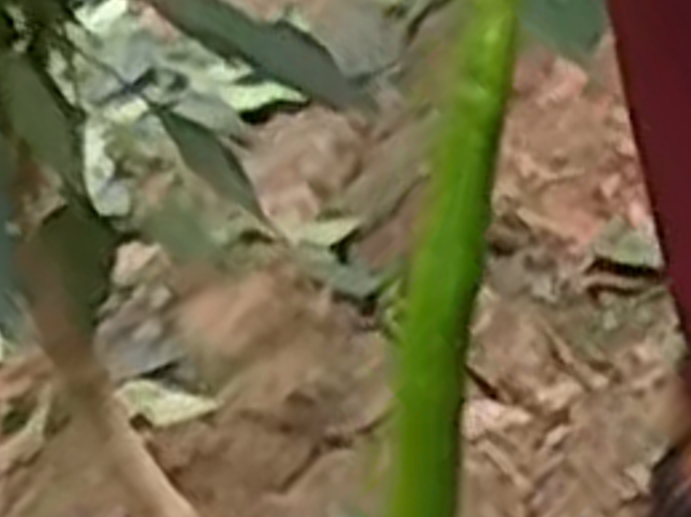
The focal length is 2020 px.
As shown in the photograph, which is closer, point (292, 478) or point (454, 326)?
point (454, 326)

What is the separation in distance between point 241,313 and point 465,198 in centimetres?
72.0

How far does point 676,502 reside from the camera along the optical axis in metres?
0.43

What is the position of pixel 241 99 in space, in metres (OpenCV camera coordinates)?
(-0.067, -0.104, 1.357)

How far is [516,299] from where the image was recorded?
105.5 centimetres

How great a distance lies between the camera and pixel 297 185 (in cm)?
122.6

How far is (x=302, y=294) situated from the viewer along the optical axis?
3.575ft

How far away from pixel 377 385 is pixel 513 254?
11.4 centimetres

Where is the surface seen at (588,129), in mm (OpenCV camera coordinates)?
(142, -76, 1183)

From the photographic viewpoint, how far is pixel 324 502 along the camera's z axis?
94.7 cm

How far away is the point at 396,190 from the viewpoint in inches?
46.38

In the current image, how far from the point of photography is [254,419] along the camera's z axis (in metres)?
1.00

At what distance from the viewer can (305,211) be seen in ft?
3.97

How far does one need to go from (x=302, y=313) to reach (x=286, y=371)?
58mm

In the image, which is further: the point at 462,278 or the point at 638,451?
the point at 638,451

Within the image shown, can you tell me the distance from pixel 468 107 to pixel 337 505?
1.867ft

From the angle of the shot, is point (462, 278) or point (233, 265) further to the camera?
point (233, 265)

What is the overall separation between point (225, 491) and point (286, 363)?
0.09m

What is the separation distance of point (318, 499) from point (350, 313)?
0.497ft

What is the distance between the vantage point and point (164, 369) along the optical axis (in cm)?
104.3

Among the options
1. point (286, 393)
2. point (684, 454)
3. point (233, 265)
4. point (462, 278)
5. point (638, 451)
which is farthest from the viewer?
point (233, 265)

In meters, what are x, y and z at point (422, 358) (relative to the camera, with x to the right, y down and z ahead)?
(0.014, 0.018, 0.374)

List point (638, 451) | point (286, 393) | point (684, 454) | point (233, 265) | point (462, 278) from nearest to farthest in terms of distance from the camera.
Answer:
point (462, 278) → point (684, 454) → point (638, 451) → point (286, 393) → point (233, 265)
